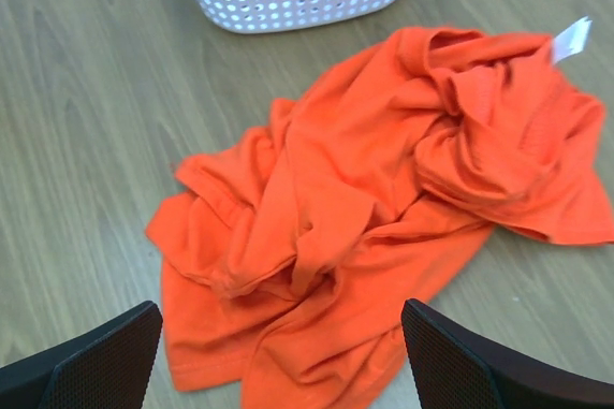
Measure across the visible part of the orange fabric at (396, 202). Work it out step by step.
Physical size ≈ 34.1 cm
Edges: (168, 360), (569, 84)
Apparent size = √((569 - 168)² + (360 - 84)²) = 487 px
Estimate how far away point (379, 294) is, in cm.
28.1
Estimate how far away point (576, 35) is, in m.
0.277
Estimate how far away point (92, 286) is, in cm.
33.1
